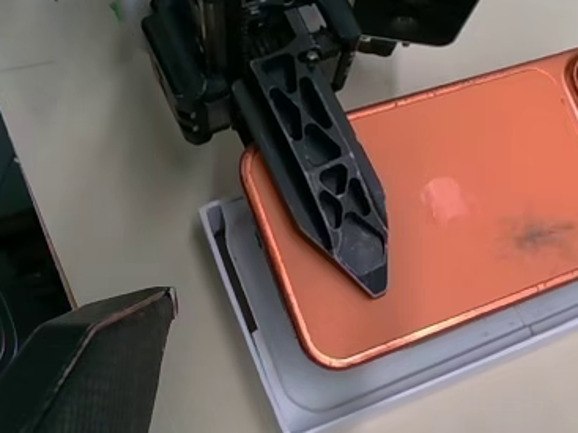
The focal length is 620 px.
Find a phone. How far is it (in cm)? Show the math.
Pixel: (537, 175)
Opposite edges: (444, 87), (525, 298)
Span in the image = √((525 - 444)² + (298 - 87)²) = 226 px
True span ≈ 7.7 cm
Distance from the camera = focal length × true span / span in the image = 620 × 7.7 / 226 = 21.1 cm
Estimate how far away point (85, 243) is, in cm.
23.8
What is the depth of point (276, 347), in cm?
22.2
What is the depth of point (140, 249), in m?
0.239
